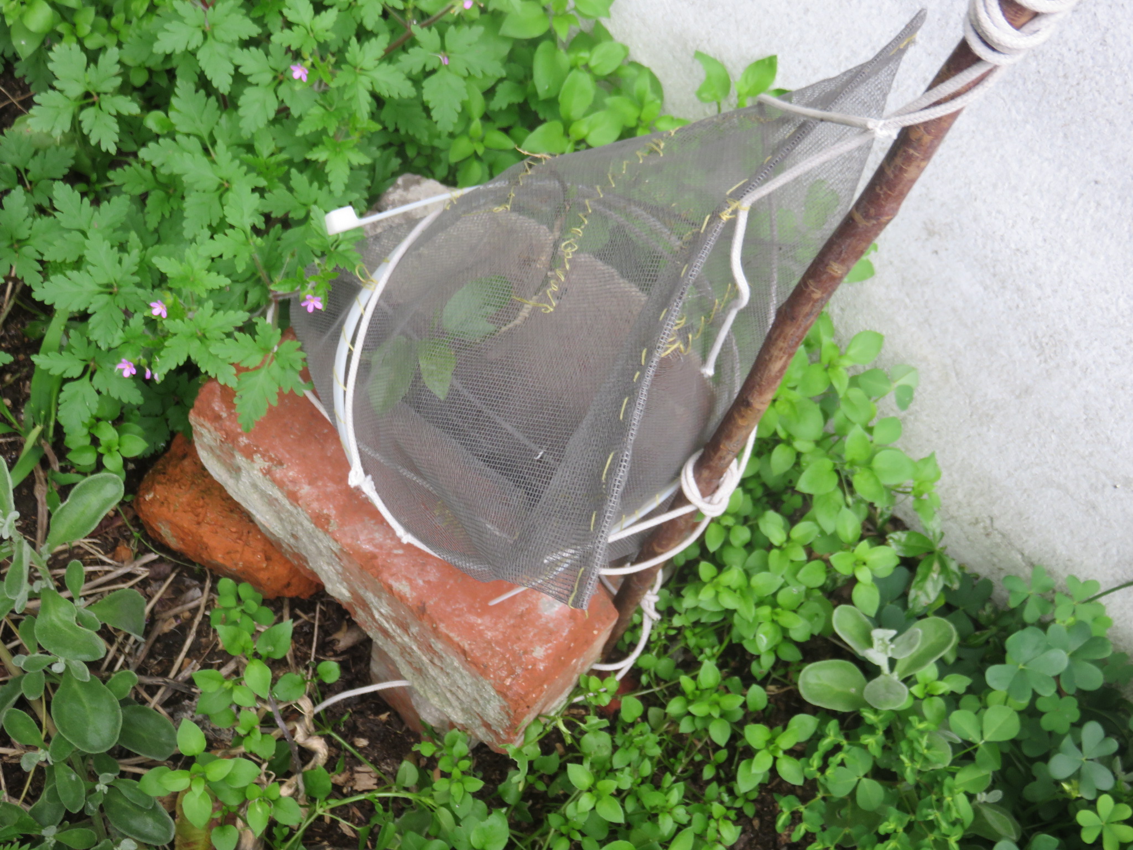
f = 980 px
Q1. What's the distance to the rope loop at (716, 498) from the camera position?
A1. It's roughly 42.5 cm from the lens.

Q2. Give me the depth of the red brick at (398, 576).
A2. Looks like 46.3 cm.

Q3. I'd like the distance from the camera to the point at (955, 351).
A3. Looks like 53.9 cm.

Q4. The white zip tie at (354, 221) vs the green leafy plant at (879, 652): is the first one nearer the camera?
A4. yes

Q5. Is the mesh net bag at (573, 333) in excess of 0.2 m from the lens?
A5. yes

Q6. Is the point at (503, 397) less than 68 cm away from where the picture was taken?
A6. yes

